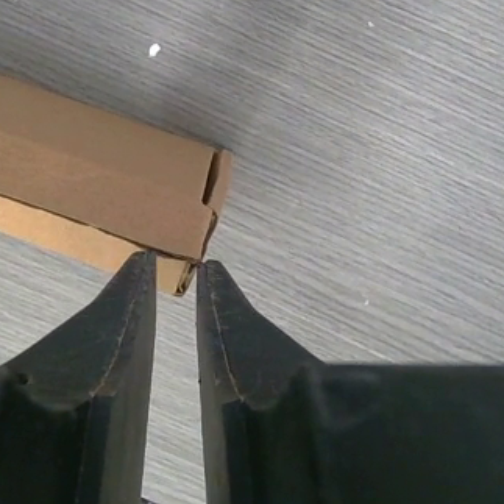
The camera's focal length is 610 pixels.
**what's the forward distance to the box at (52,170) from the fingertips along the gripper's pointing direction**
2.4 centimetres

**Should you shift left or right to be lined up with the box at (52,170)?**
left

